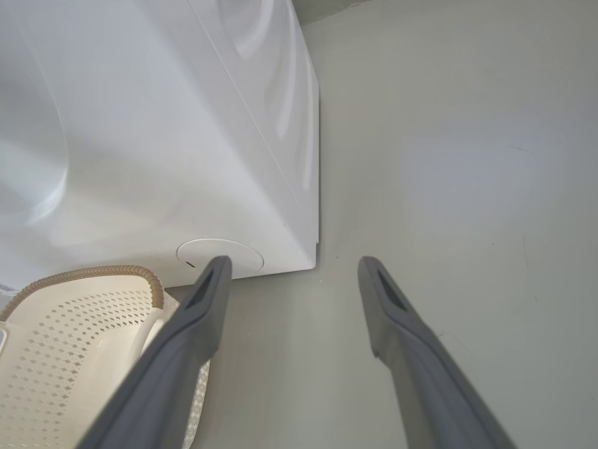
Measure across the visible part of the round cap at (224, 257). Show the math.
Physical size ≈ 10.9 cm
Edges: (175, 254), (264, 261)
Apparent size = √((264 − 175)² + (261 − 254)²) = 89 px
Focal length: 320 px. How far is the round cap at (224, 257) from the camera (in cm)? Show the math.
Depth = focal length × physical size / apparent size = 320 × 10.9 / 89 = 39.2 cm
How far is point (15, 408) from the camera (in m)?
0.406
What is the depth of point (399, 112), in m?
0.525
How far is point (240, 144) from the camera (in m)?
0.253
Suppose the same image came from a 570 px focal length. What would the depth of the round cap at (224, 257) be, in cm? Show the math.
Depth = focal length × physical size / apparent size = 570 × 10.9 / 89 = 69.8 cm
